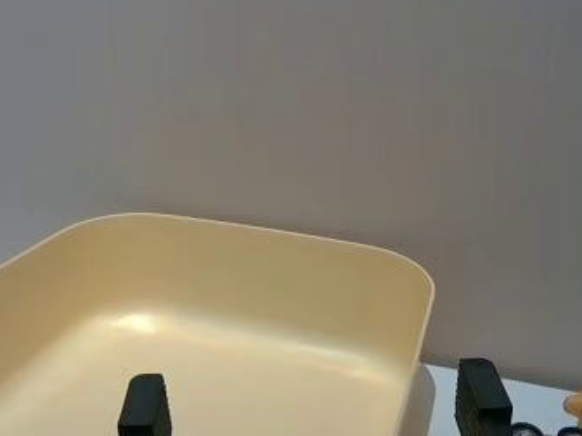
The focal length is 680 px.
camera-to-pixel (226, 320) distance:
465 millimeters
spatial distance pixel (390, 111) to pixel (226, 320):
182 millimeters
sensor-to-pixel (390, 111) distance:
390 millimeters
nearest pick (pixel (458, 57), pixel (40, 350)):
pixel (458, 57)
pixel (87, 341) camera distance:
452 millimeters
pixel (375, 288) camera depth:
423 millimeters
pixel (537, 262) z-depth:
399 millimeters
